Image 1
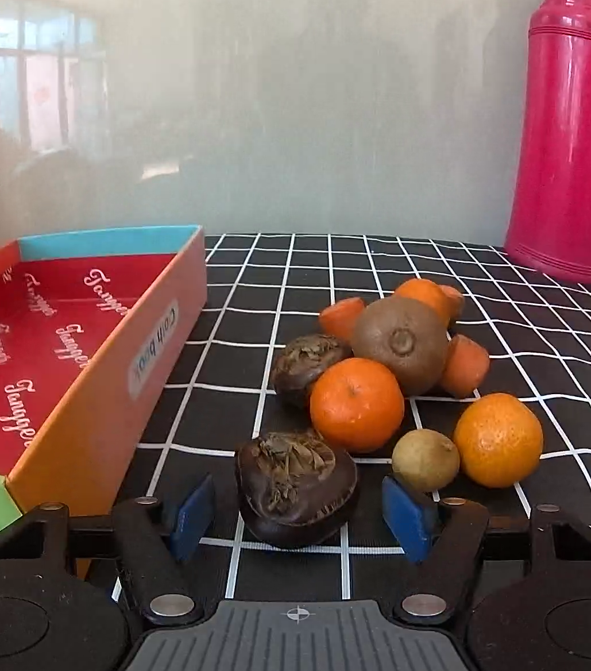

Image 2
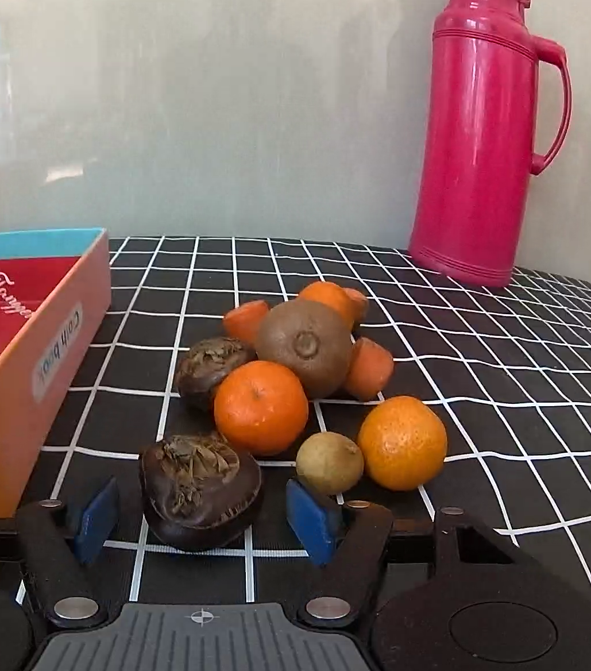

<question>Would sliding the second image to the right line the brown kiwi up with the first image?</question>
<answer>Yes.</answer>
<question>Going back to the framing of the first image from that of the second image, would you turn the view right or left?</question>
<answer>Left.</answer>
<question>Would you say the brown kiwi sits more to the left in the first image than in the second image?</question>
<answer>No.</answer>
